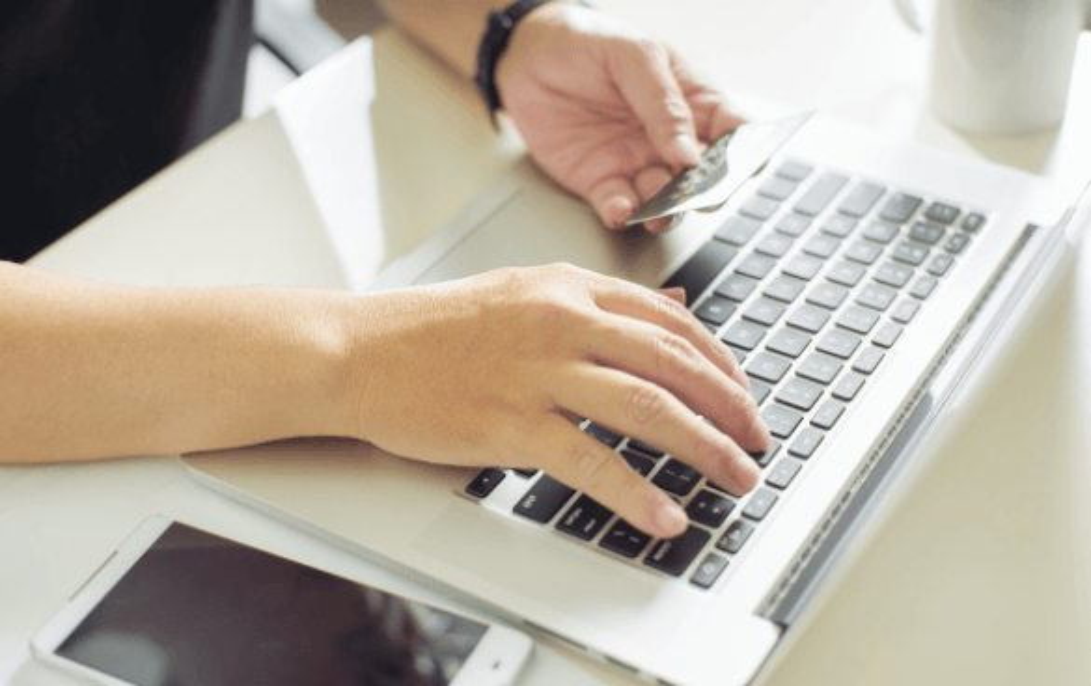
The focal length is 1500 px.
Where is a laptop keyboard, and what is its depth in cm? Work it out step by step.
Location: (787, 342)
Edge pixels: (608, 550), (907, 192)
Apparent size = √((907 - 608)² + (550 - 192)²) = 466 px
True size ≈ 17.6 cm
Depth = focal length · true size / apparent size = 1500 · 17.6 / 466 = 56.7 cm
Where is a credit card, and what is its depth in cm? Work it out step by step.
Location: (722, 168)
Edge pixels: (631, 224), (814, 110)
Apparent size = √((814 - 631)² + (224 - 110)²) = 216 px
True size ≈ 8.4 cm
Depth = focal length · true size / apparent size = 1500 · 8.4 / 216 = 58.3 cm
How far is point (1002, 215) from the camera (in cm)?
59.4
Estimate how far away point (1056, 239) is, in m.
0.590
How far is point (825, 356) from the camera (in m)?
0.546
